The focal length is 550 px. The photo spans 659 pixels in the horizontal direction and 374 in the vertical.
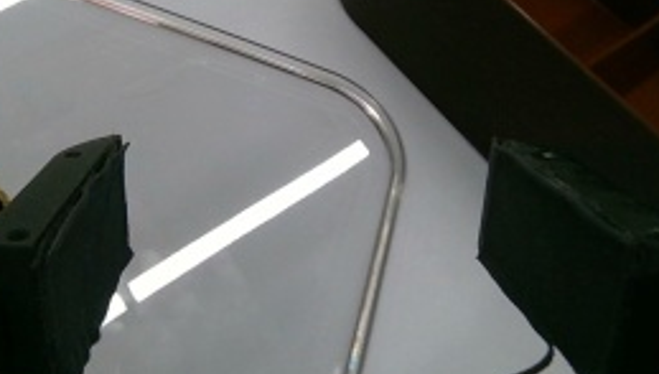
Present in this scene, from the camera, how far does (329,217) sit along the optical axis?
20.8 centimetres

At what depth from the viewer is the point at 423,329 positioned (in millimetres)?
199

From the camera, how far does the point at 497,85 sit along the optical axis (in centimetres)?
21.4

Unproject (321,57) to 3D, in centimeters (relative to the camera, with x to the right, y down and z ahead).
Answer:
(-0.4, -5.7, 24.2)

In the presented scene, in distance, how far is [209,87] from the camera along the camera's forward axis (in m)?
0.220

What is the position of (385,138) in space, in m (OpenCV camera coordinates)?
(0.022, -0.020, 0.230)

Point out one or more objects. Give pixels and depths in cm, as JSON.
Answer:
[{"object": "lid", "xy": [100, 92], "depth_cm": 20.7}]

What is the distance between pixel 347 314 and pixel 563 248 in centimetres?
11.9

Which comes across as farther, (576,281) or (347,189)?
(347,189)

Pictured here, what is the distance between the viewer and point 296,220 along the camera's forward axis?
8.04 inches

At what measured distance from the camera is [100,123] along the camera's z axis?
201mm

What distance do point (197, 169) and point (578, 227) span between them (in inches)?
5.87

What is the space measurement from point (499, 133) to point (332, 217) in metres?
0.075

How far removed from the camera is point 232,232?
19.6cm

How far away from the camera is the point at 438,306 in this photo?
20.4 cm

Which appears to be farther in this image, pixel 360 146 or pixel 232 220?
pixel 360 146

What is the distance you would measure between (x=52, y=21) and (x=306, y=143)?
11.9 cm
